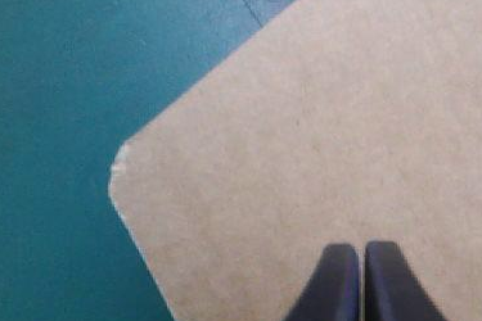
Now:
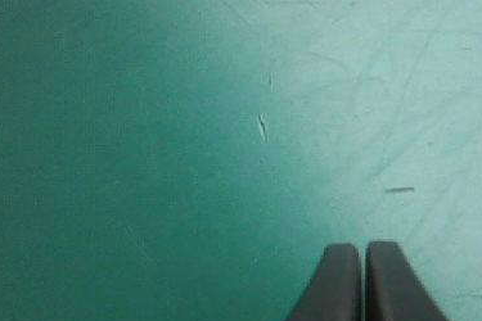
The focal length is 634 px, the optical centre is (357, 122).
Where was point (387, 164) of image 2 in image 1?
hidden
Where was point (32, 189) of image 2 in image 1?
[50, 320]
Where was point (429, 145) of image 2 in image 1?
hidden
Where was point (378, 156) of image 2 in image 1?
hidden
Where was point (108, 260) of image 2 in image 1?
out of view
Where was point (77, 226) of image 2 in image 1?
out of view
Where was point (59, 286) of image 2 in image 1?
out of view
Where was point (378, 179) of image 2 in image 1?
hidden
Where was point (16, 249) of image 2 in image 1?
out of view
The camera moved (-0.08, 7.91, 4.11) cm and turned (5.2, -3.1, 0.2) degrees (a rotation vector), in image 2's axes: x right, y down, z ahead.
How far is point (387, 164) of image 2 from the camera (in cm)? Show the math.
In image 1: hidden, so can't triangulate
Depth by eye ≈ 20.5 cm
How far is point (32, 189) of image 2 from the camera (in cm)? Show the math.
In image 1: (50, 320)
Lens distortion: small
Without the rotation = (50, 320) rotated by (-5.2, 3.1, -0.2) degrees = (83, 380)
Shift in y = 380 − 189 = 191 px
Pixels from centre = 380 − 122 = 258 px
Depth = (focal length × move down − pixels from centre × move ahead) / shift = (634 × 7.91 − 258 × 4.11) / 191 = (5014.94 − 1060.38) / 191 = 3954.56 / 191 = 20.7 cm
